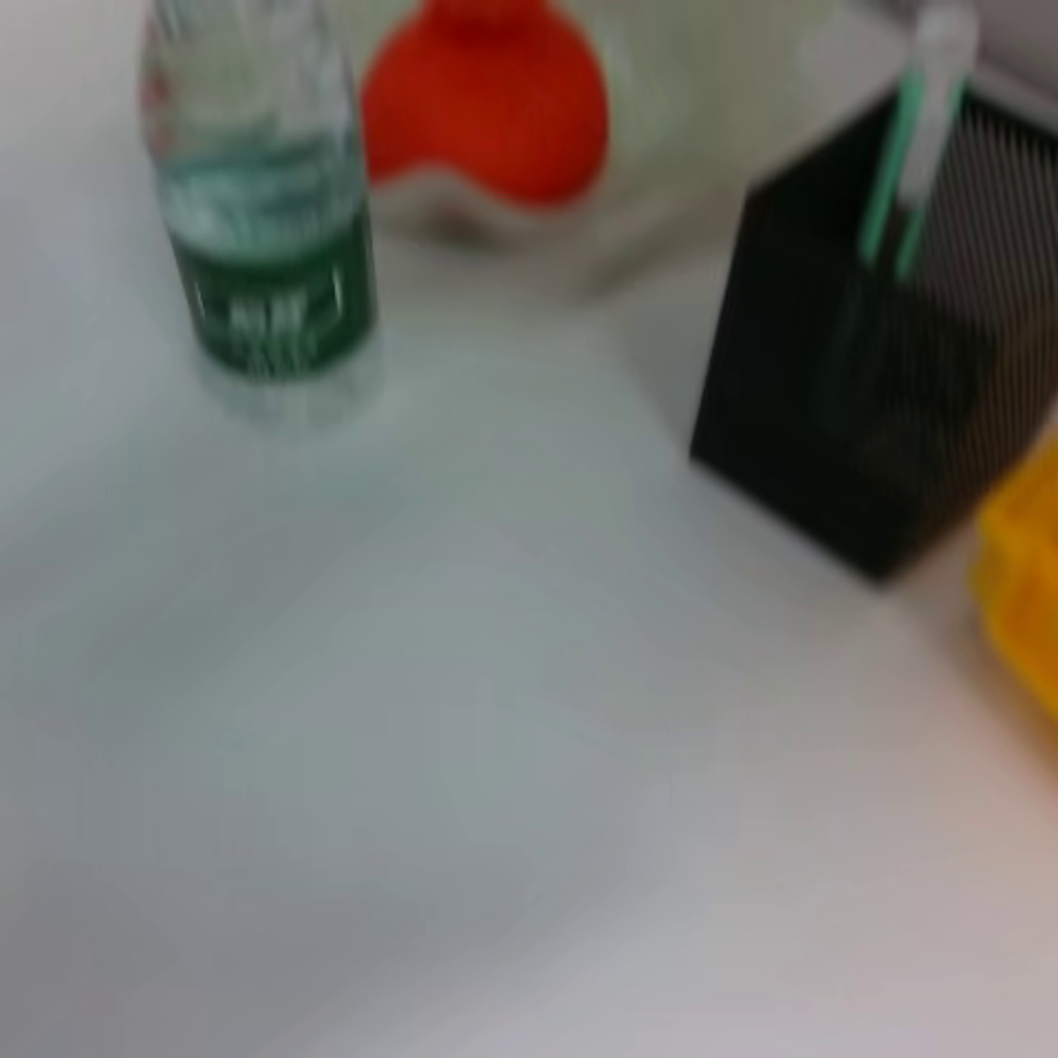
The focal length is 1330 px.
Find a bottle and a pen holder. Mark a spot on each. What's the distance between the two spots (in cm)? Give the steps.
Bottle: at (252, 126), depth ≈ 33.9 cm
Pen holder: at (869, 402), depth ≈ 33.6 cm
Difference across the image ≈ 17.0 cm
Depth difference = 33.9 − 33.6 = 0.3 cm
Total distance = √(difference across the image² + depth difference²) = √(17.0² + 0.3²) = 17.0 cm
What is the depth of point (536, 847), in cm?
34.9
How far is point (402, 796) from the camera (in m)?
0.359
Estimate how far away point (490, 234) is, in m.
0.464
